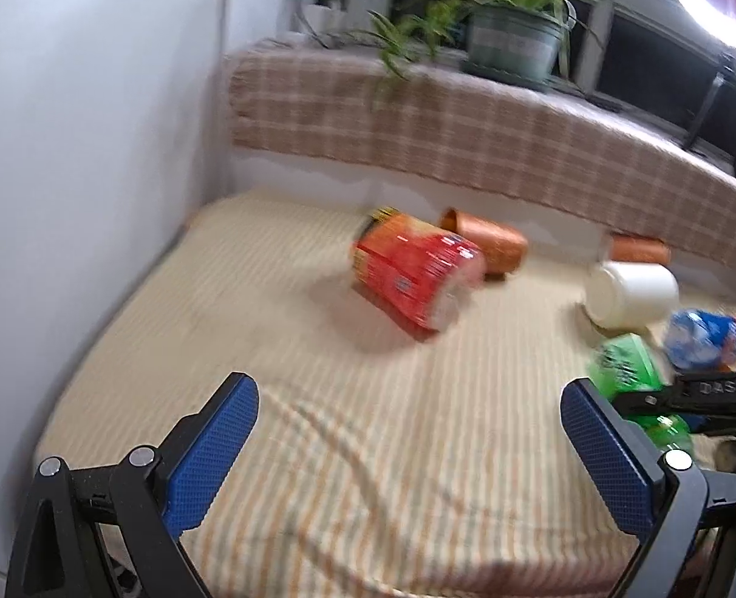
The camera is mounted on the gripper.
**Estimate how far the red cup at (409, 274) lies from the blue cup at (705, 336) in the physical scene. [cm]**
Approx. 32.3 centimeters.

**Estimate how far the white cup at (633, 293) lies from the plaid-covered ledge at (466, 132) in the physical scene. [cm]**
Approx. 26.5 centimeters.

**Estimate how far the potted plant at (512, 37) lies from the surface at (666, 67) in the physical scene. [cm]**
Approx. 94.5 centimeters.

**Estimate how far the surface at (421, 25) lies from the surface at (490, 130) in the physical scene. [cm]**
Approx. 15.1 centimeters.

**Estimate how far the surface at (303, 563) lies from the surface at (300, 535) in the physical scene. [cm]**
Approx. 1.8 centimeters.

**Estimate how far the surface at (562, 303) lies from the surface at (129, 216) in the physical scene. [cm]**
Approx. 50.7 centimeters.

